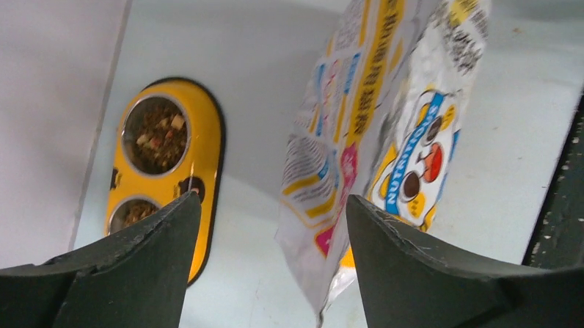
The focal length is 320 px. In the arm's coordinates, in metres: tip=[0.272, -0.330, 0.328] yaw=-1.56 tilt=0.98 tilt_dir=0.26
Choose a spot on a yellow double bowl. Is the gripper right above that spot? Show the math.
Yellow double bowl: at (137, 185)
Spot straight below the gripper: (323, 189)
Error right in the image ≈ -0.339 m
Error up in the image ≈ -0.001 m
Image right, in the arm's axes = (cos(yaw), sin(yaw)) = (cos(-1.56), sin(-1.56)) = (0.011, -1.000)
Image up, in the arm's axes = (-sin(yaw), cos(yaw)) = (1.000, 0.011)
Move = error right × image right + error up × image up = -0.339 × (0.011, -1.000) + (-0.001) × (1.000, 0.011) = (-0.005, 0.339) m
Goal = tip + move = (0.272, -0.330) + (-0.005, 0.339) = (0.267, 0.009) m
Distance to move = √((-0.005)² + 0.339²) = 0.339 m
Lined up (within 0.02 m)? 0.339 ≥ 0.02, so no
